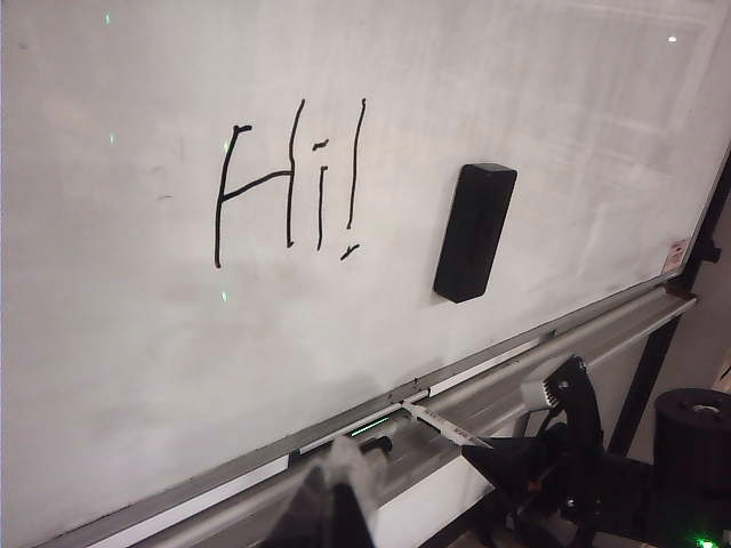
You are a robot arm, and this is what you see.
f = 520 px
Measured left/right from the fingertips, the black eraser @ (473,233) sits 0.091 meters to the right.
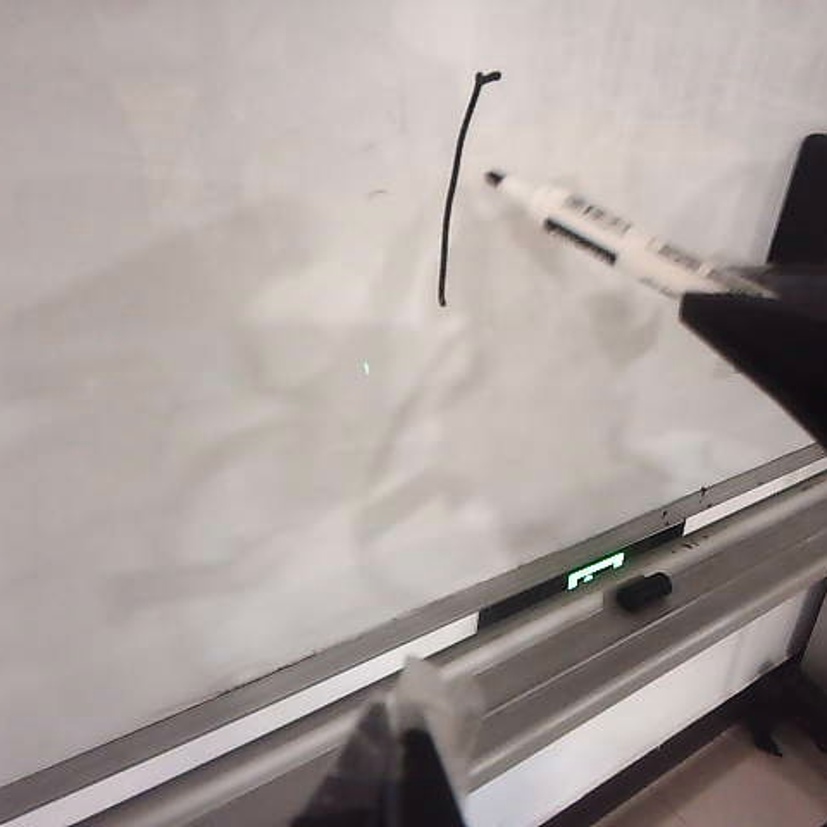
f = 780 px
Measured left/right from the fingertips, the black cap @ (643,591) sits 0.112 meters to the right.
